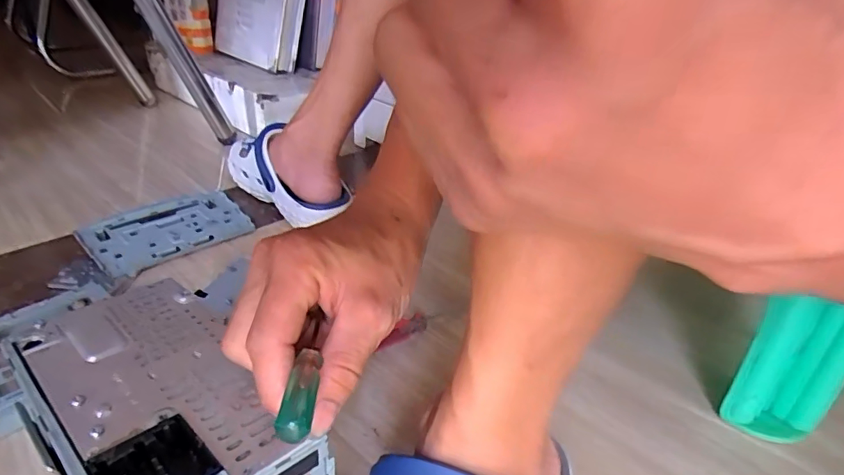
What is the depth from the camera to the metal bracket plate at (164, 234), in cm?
70.3
